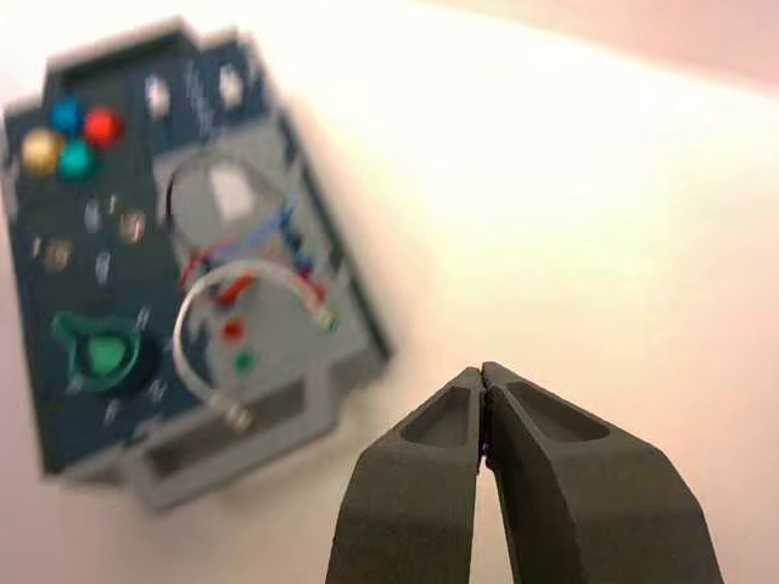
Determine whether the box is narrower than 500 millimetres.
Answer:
yes
